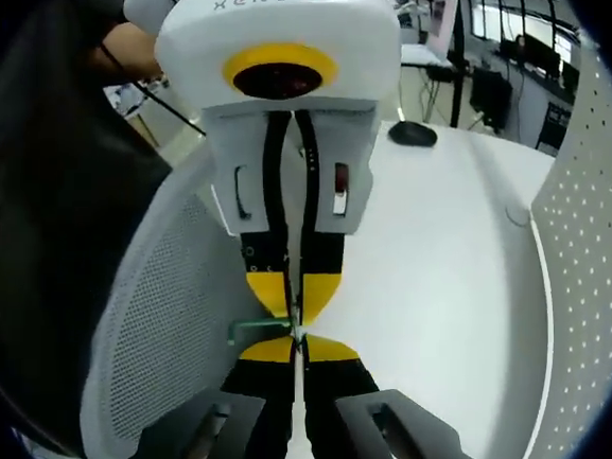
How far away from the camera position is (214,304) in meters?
0.228

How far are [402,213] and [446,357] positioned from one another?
203 mm

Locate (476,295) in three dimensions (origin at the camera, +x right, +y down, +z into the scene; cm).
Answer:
(21.1, 8.0, 20.9)

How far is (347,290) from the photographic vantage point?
0.839ft

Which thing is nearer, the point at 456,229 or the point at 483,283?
the point at 483,283

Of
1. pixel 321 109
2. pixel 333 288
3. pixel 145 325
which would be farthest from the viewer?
pixel 145 325

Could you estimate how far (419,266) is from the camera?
25.2cm

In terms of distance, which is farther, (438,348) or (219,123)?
(438,348)

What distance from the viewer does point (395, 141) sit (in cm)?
40.1

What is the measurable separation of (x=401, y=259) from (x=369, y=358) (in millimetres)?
127

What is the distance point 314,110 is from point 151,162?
21.1 cm

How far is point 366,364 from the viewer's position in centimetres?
20.1

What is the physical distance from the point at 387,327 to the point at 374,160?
0.924 ft

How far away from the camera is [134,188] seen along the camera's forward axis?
0.561ft

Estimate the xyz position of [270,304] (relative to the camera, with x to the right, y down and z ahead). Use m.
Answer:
(-0.020, 0.043, 0.123)

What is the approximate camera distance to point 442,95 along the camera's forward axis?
2080 mm

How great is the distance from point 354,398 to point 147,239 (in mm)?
204

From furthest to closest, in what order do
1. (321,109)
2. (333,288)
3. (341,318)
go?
(341,318)
(333,288)
(321,109)

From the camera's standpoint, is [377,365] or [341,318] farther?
[341,318]

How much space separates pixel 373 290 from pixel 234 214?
0.651 ft

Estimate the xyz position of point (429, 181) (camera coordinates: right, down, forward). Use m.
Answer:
(0.203, -0.079, 0.326)

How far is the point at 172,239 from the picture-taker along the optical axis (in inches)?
7.71

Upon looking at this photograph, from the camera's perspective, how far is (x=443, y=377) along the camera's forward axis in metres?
0.168
